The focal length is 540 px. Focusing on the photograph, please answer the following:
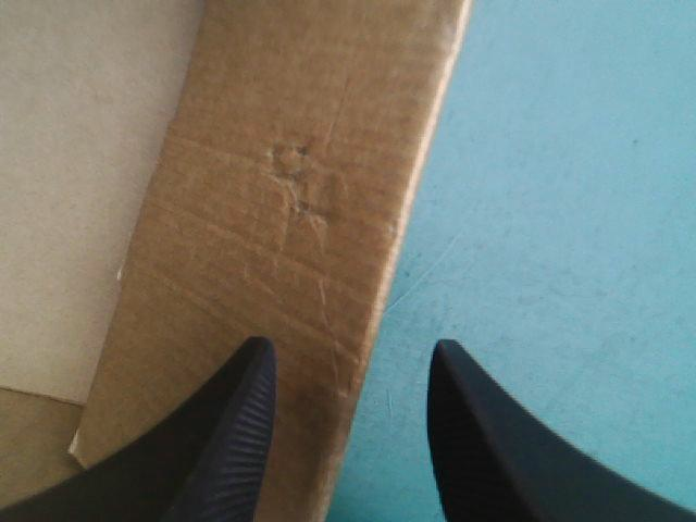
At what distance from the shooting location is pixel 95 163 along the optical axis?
0.210 meters

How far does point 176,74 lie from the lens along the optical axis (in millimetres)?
212

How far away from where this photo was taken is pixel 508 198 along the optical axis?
0.755ft

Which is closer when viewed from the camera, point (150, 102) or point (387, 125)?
point (387, 125)

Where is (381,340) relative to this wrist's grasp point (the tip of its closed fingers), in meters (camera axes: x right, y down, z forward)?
(0.013, 0.012, 0.104)

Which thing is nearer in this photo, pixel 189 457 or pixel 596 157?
pixel 189 457

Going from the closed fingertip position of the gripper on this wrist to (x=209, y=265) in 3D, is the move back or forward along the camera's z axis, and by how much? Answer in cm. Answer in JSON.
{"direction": "forward", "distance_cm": 3.6}

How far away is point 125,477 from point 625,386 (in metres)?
0.231

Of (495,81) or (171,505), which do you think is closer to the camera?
(171,505)

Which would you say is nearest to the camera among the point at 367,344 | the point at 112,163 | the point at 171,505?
the point at 171,505

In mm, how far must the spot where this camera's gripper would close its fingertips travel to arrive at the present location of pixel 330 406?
9

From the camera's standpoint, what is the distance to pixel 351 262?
126mm

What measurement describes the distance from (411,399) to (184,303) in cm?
11.2

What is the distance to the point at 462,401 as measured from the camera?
3.64 inches

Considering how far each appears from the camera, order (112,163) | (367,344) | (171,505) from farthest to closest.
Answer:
1. (112,163)
2. (367,344)
3. (171,505)

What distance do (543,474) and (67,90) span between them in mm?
209

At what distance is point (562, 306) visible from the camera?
0.235m

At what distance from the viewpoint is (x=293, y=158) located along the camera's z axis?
142 mm

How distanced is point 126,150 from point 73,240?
41mm

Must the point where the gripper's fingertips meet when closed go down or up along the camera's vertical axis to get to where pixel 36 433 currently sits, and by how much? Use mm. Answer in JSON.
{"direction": "down", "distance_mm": 40}

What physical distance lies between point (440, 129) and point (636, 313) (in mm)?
119

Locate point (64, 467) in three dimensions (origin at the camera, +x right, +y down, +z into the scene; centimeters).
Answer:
(-9.9, 8.1, 19.0)

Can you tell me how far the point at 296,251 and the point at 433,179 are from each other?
105 mm

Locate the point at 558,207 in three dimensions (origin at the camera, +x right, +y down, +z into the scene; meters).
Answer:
(0.091, -0.012, 0.232)

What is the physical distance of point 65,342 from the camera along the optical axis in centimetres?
21.1

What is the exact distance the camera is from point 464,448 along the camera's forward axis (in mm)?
91

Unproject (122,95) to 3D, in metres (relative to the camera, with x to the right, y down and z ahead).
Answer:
(-0.087, -0.055, 0.210)
